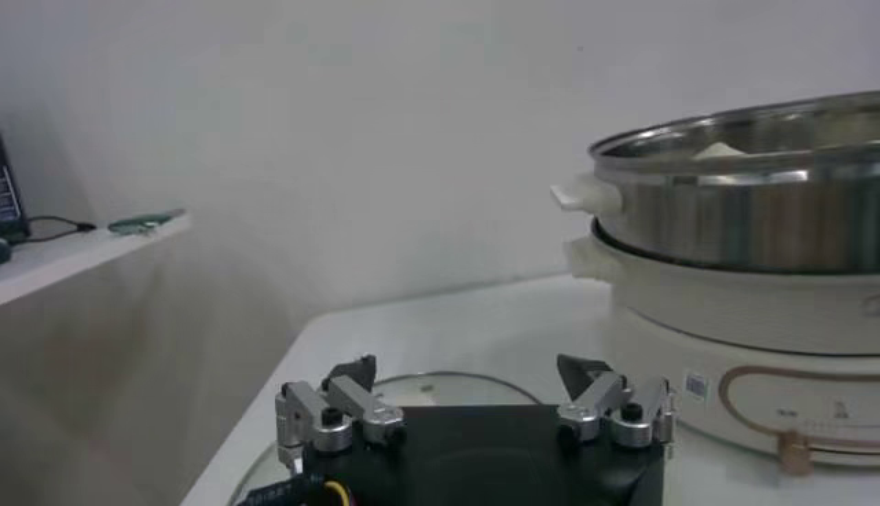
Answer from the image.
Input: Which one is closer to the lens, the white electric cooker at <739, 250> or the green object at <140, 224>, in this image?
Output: In the comparison between the white electric cooker at <739, 250> and the green object at <140, 224>, the closer to the camera is the white electric cooker.
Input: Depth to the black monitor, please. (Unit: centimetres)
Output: The camera depth at the black monitor is 62.0 cm.
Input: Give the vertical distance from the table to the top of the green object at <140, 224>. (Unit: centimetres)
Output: Measured up from the table, the highest point of the green object at <140, 224> is at 21.6 cm.
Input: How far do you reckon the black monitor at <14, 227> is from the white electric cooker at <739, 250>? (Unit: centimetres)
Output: The vector from the black monitor at <14, 227> to the white electric cooker at <739, 250> has a length of 85.1 cm.
